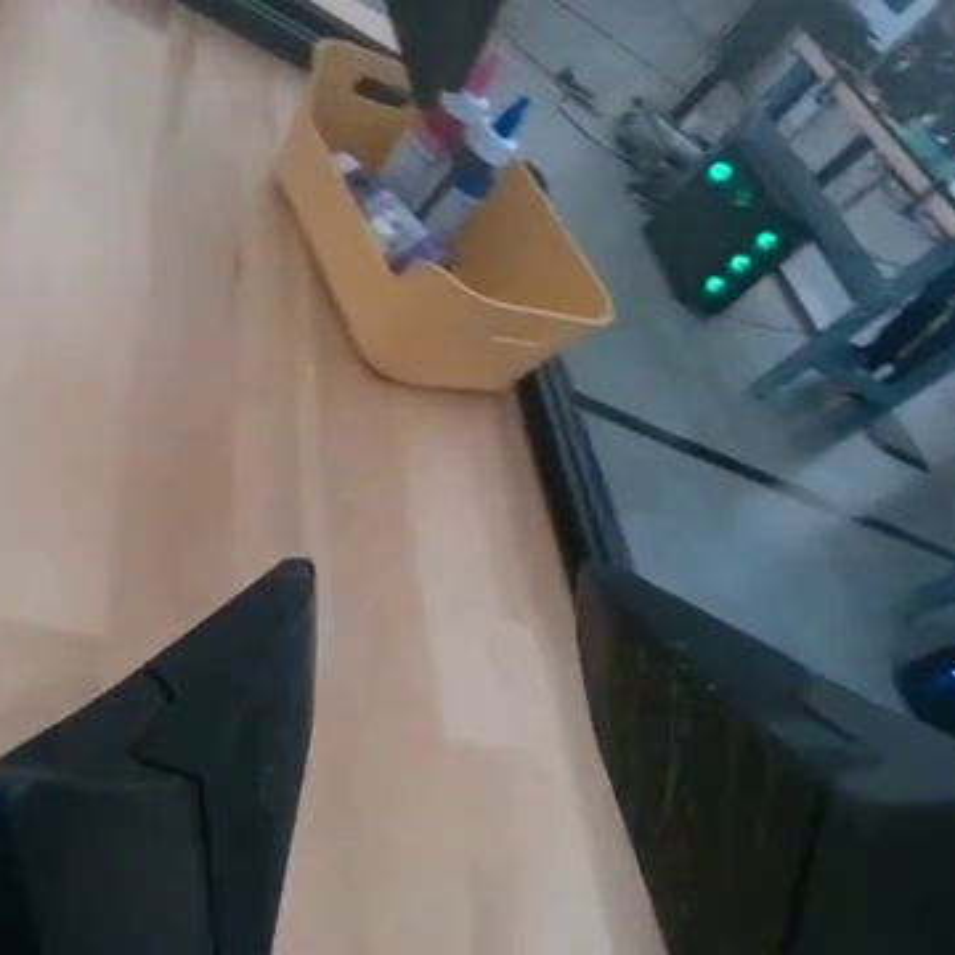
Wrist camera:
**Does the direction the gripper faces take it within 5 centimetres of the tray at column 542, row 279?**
No

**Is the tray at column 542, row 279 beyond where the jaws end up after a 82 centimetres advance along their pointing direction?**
No

